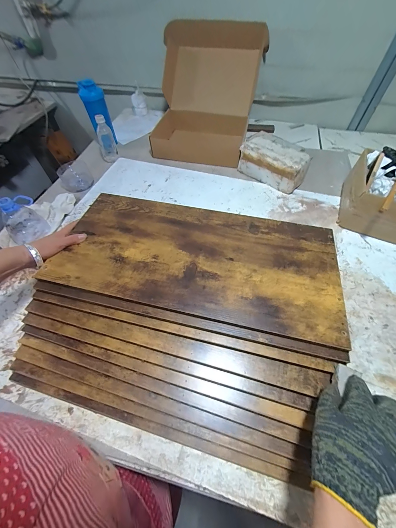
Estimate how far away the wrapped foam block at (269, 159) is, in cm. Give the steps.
Edges: (240, 146), (305, 176)
Physical span ≈ 25.1 cm
Span in pixels = √((305 - 240)² + (176 - 146)²) = 72 px
Focal length ≈ 220 px
Depth = focal length × physical span / span in pixels = 220 × 25.1 / 72 = 76.7 cm
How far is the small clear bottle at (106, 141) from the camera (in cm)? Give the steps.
Edges: (101, 114), (110, 163)
Physical span ≈ 18.9 cm
Span in pixels = √((110 - 101)² + (163 - 114)²) = 50 px
Depth = focal length × physical span / span in pixels = 220 × 18.9 / 50 = 83.2 cm
